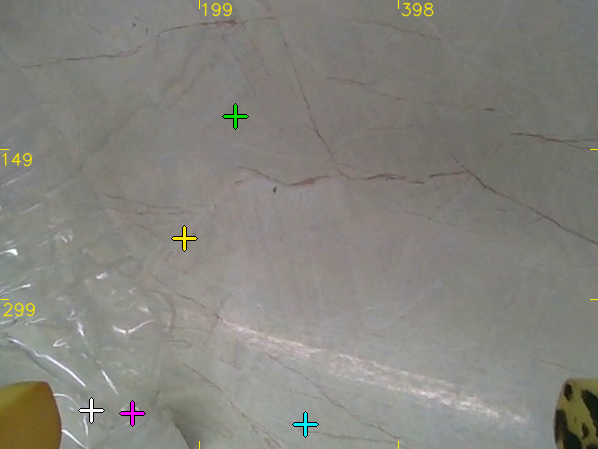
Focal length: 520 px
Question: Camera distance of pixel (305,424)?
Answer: roughly 0.173 m

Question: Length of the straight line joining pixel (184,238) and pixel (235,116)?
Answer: roughly 0.045 m

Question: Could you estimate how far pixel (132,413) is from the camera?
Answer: roughly 0.170 m

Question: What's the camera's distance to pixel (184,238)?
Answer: roughly 0.177 m

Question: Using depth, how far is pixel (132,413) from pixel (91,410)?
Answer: roughly 0.013 m

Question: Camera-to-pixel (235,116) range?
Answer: roughly 0.162 m

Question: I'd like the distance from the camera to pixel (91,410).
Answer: roughly 0.163 m

